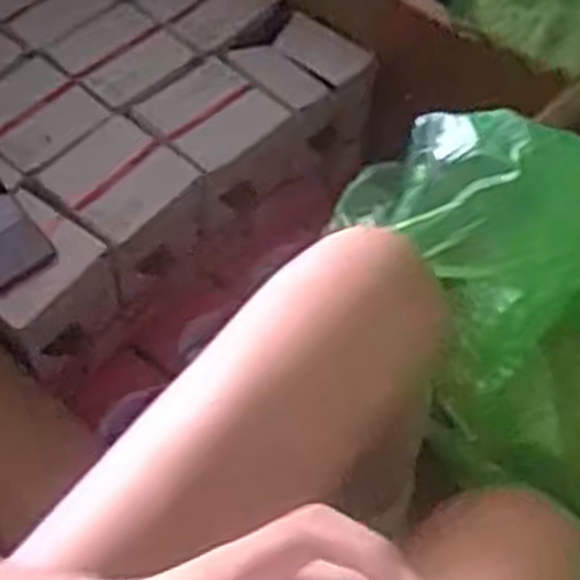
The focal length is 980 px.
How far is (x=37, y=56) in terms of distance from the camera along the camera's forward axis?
3.520 ft

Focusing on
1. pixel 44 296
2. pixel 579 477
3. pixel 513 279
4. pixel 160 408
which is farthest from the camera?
pixel 44 296

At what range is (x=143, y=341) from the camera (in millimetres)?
1064

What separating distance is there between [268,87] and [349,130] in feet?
0.34

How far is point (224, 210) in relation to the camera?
3.515ft

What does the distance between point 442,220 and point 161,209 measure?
1.368ft

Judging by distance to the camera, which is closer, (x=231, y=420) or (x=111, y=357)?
(x=231, y=420)

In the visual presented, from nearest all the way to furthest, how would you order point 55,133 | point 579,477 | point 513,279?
point 513,279 → point 579,477 → point 55,133

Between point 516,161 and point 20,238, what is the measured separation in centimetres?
52.4

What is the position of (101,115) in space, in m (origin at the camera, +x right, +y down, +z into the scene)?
(-0.200, -0.185, 1.041)

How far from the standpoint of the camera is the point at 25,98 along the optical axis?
3.402 ft

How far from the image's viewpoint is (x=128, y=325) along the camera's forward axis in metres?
1.03

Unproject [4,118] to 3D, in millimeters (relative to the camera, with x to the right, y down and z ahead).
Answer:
(-299, -181, 1020)

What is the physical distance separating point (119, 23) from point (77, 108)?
0.13m

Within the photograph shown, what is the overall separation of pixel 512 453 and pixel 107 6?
70.2cm

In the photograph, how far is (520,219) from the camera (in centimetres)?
60.7

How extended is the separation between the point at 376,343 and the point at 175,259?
54.1 cm

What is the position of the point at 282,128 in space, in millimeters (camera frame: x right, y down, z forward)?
(-10, -171, 1059)

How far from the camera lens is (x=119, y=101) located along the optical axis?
105.4 centimetres

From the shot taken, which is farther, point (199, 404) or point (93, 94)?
point (93, 94)

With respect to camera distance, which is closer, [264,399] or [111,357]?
[264,399]

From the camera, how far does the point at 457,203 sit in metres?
0.60

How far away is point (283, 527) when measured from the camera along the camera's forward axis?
0.31 meters
